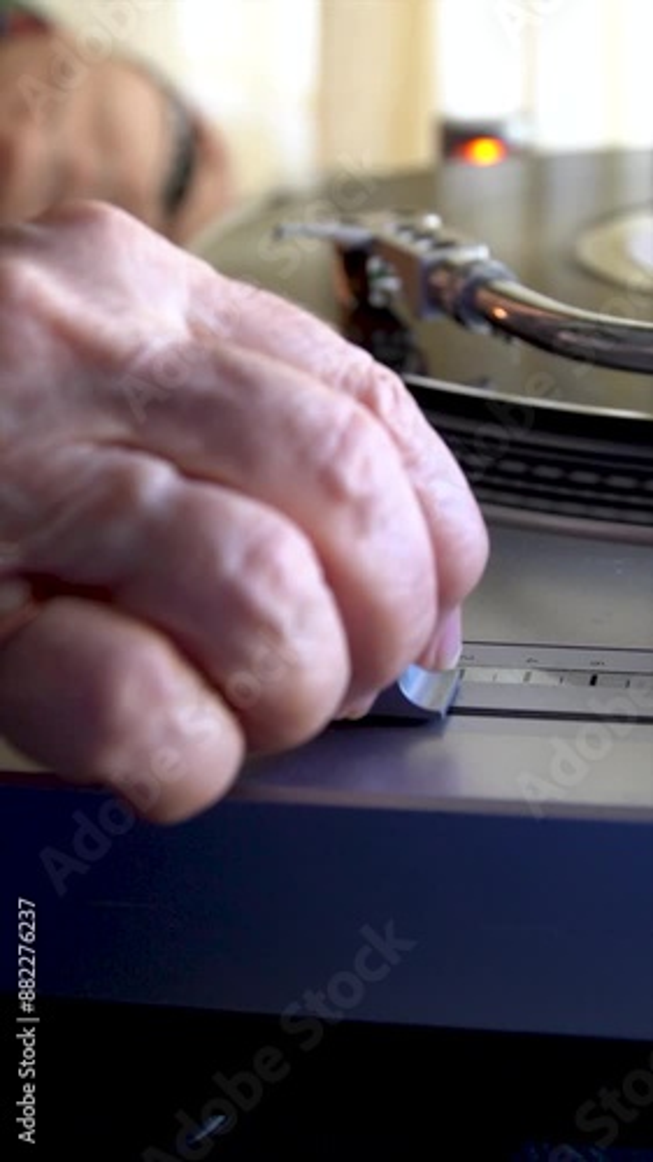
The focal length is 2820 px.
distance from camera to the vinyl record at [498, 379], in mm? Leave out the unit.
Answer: 720
